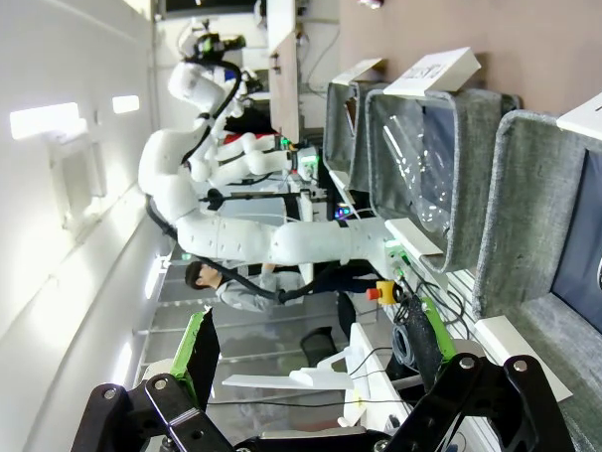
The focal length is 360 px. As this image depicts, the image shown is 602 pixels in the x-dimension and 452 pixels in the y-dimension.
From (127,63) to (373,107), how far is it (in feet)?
14.737

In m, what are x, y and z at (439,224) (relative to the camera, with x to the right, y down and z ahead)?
(0.225, -0.003, 0.557)

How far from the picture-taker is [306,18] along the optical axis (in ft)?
9.096

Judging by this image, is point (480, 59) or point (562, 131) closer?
point (562, 131)

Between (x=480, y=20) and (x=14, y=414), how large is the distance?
2.591 metres

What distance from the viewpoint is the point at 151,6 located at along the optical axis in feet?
15.199

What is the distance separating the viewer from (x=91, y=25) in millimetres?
2818

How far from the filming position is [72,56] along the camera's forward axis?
2503 mm

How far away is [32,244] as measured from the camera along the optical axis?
1925mm

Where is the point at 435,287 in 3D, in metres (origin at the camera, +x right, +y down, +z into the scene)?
(0.337, 0.154, 0.853)

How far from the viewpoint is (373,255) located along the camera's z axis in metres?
0.982

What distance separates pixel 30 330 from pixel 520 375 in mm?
2542

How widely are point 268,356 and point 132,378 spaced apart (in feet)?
5.169

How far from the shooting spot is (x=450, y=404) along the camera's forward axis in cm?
7.9

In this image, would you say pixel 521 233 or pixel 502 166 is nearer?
pixel 502 166

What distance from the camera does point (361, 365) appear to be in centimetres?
117.4
